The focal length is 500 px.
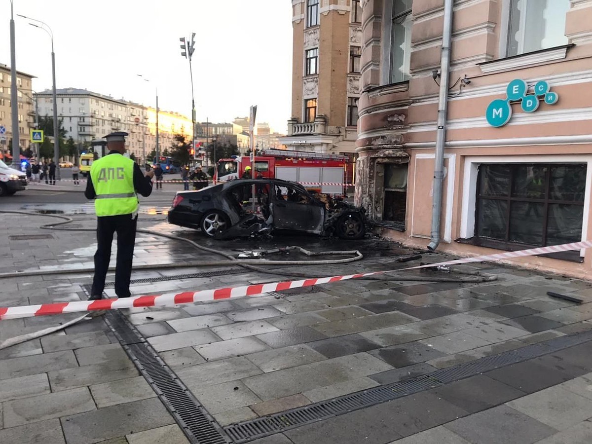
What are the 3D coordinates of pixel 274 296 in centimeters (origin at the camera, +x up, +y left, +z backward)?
(-95, 28, -637)

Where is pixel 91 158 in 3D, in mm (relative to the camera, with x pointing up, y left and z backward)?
(7360, 23614, -57094)

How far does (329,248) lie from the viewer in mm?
10383

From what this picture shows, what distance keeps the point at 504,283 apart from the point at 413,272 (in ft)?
4.51

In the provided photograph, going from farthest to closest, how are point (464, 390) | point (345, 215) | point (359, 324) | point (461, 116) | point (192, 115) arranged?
1. point (192, 115)
2. point (345, 215)
3. point (461, 116)
4. point (359, 324)
5. point (464, 390)

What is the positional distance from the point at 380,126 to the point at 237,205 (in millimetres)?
3805

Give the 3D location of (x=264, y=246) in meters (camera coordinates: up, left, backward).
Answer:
(-0.52, 0.67, -10.41)

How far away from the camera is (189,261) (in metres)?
8.56

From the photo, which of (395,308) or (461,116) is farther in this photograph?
(461,116)

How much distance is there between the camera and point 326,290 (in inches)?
265

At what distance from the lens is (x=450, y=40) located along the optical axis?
942 cm

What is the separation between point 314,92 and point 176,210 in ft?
93.9

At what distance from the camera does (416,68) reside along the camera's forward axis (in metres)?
10.4

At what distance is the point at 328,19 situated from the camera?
36.6 m

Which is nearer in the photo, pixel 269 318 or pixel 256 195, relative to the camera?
pixel 269 318

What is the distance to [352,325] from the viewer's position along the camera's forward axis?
5.25 metres

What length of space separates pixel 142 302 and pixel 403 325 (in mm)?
2687

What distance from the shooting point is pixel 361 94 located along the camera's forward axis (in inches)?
517

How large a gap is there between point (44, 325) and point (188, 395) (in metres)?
2.25

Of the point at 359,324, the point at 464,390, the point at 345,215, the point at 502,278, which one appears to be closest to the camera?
the point at 464,390

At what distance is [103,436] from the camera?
3018 mm

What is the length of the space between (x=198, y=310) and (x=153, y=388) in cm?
197

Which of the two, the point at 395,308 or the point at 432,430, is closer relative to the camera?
the point at 432,430
